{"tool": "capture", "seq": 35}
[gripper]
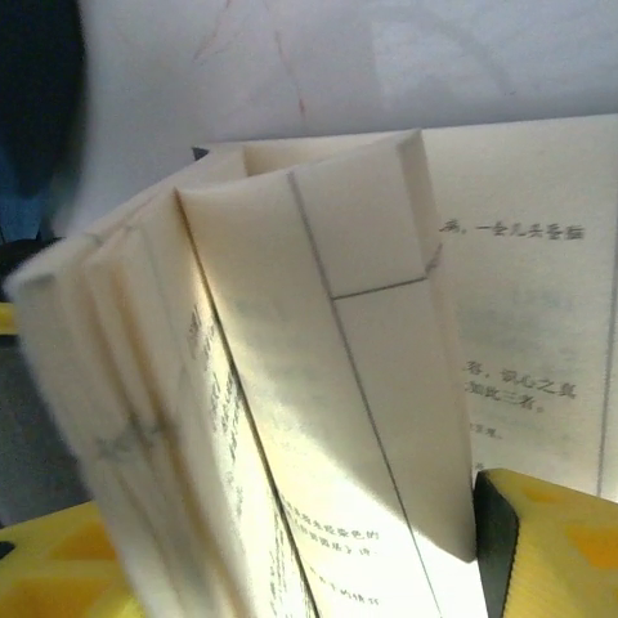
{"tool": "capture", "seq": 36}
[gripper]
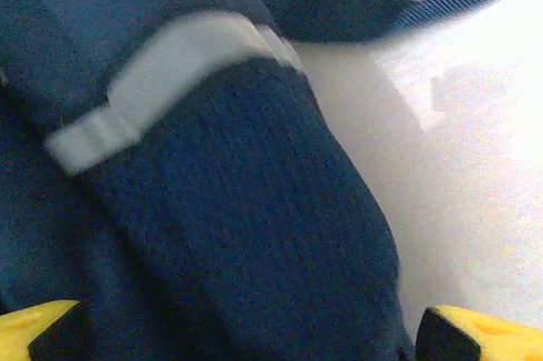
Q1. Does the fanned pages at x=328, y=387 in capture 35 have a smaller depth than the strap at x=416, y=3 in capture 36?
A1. yes

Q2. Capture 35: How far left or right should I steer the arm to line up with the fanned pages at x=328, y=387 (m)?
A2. left by 0.005

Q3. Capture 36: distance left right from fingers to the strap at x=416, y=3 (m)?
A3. right by 0.058

